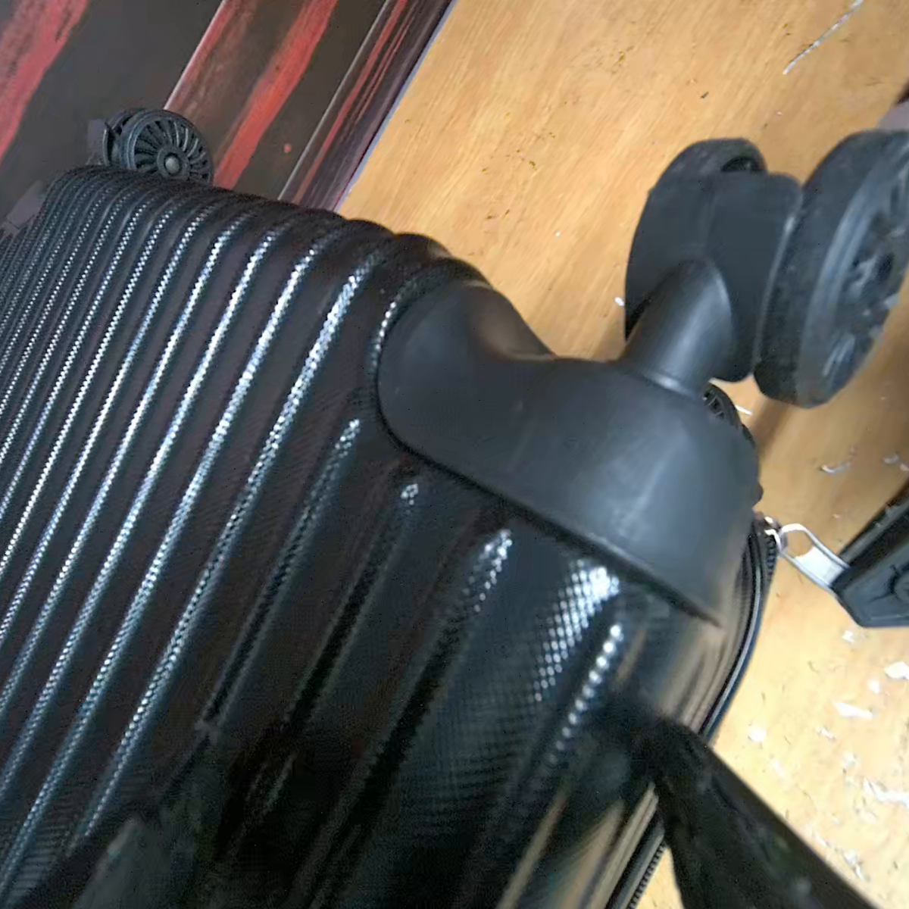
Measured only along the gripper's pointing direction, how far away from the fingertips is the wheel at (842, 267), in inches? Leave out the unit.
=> 0.7
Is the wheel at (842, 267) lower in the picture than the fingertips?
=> no
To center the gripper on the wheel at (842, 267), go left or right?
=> right
